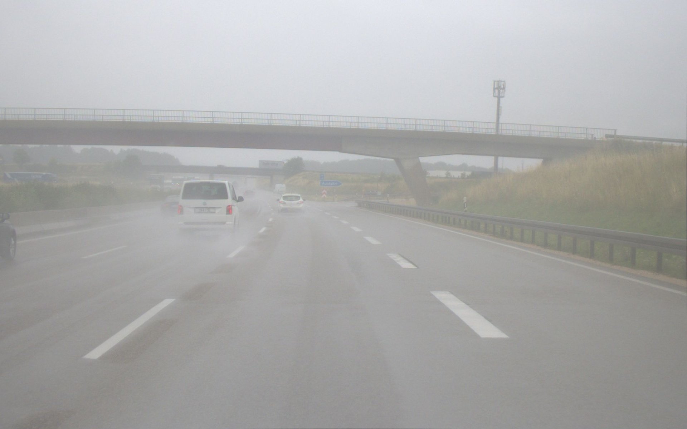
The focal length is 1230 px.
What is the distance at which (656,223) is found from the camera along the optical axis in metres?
39.4

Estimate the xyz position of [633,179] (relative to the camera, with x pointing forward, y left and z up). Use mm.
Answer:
(50506, -12030, 1243)

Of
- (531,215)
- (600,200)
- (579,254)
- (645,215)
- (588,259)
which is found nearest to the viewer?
(588,259)

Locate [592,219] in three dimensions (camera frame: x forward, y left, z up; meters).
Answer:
(48.46, -9.94, -0.38)

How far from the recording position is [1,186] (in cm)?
4219

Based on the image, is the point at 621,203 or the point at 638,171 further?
the point at 638,171

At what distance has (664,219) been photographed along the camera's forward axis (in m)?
39.3

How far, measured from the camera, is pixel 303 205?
262 feet

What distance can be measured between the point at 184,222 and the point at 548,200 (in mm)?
27348

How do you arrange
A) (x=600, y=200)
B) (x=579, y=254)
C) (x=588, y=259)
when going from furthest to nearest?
(x=600, y=200)
(x=579, y=254)
(x=588, y=259)

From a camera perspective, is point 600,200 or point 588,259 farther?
point 600,200

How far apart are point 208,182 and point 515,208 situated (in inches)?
1266

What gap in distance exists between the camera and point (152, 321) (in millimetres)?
14517

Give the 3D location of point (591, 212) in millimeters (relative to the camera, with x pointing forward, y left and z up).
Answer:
(50660, -10351, -85)

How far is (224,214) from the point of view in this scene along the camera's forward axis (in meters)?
38.8

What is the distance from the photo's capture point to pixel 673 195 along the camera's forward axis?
41.7m

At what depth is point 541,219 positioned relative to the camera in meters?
56.4

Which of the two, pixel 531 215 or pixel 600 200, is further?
pixel 531 215

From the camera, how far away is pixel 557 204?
58.5 metres

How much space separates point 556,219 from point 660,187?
28.7 ft

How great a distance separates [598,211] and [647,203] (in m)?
5.96

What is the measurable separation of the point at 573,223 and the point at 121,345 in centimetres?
3935

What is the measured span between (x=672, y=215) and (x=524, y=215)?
23.0m
